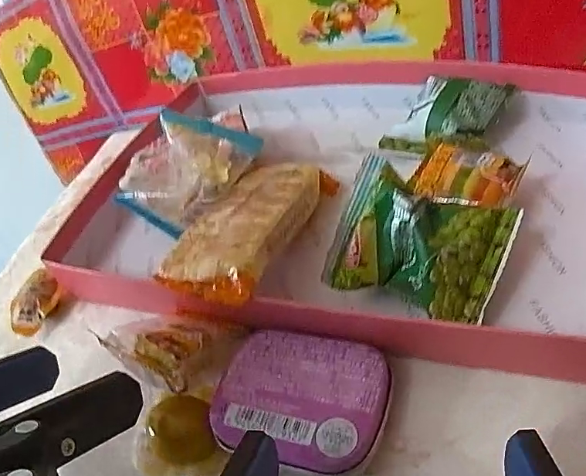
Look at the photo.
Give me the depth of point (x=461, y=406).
0.142 m
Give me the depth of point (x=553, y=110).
0.233 m
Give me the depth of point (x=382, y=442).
0.142 m
